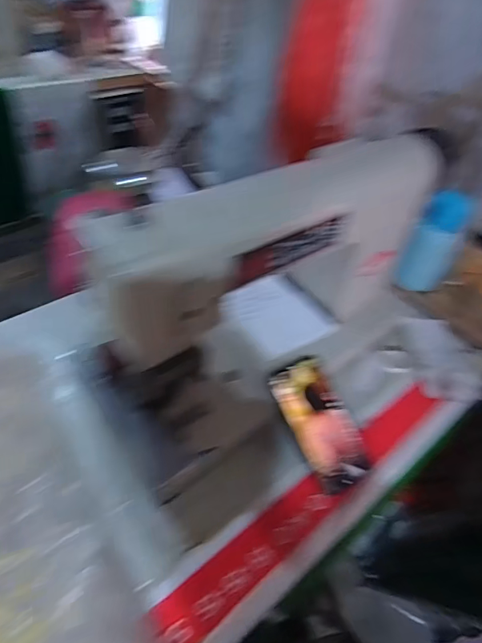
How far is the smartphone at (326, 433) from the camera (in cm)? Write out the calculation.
Edges: (289, 363), (353, 485)
Actual size across the line of sight ≈ 17.8 cm
Size in pixels = √((353 − 289)² + (485 − 363)²) = 138 px
Focal length ≈ 400 px
Distance = focal length × actual size ÷ size in pixels = 400 × 17.8 ÷ 138 = 51.6 cm
